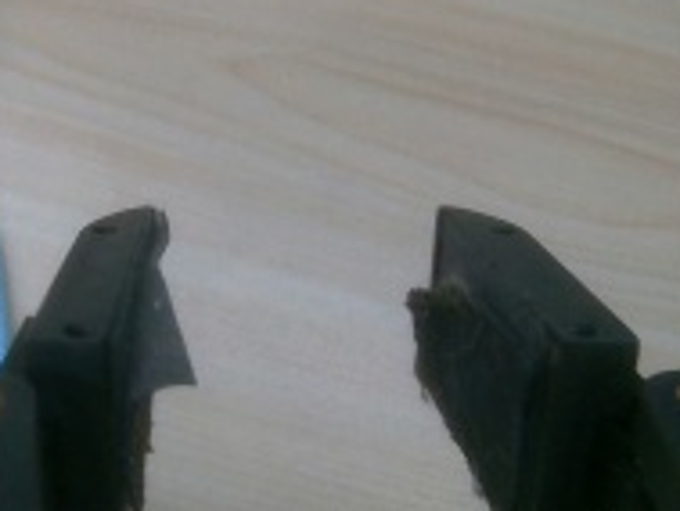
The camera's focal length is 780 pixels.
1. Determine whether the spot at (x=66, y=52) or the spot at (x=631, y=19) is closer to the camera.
the spot at (x=66, y=52)
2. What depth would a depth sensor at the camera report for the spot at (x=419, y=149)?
21.1 cm
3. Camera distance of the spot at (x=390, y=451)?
18.6 cm
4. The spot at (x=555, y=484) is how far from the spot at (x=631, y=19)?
19.1 cm
